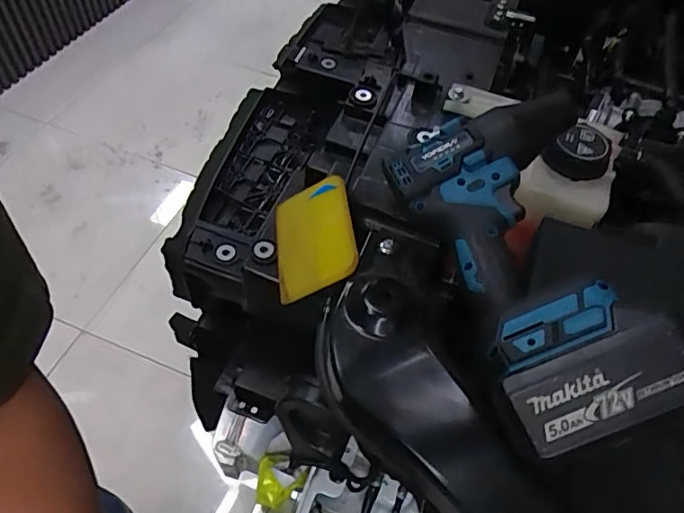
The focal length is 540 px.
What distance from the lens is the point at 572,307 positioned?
0.317m

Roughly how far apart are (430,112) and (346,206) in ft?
0.556

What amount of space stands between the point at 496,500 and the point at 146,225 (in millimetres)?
1554

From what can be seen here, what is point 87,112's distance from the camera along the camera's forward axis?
208.4 centimetres

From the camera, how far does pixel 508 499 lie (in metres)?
0.317

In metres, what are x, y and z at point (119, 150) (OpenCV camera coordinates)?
(-0.779, -0.370, 1.889)

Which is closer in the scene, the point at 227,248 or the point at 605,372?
the point at 605,372

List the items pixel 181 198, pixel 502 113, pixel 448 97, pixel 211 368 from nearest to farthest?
pixel 502 113, pixel 448 97, pixel 211 368, pixel 181 198

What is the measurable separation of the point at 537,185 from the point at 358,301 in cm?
20.0

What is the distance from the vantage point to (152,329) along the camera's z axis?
141.8 centimetres

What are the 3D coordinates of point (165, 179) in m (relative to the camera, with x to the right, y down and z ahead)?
(-0.588, -0.256, 1.796)

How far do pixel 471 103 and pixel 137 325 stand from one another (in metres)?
1.136

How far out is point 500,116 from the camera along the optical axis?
1.339 ft

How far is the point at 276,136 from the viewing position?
0.715 metres

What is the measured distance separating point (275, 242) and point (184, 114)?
1695mm

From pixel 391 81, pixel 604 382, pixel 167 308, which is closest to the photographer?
pixel 604 382

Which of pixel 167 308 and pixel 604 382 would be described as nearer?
pixel 604 382

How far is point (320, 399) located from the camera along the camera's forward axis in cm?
48.1

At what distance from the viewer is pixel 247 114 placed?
0.717m

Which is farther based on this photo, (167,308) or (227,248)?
(167,308)

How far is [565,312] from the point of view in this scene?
0.317 m

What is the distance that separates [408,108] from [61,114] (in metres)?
1.883

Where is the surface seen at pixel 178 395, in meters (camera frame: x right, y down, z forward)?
(-0.416, 0.355, 1.377)
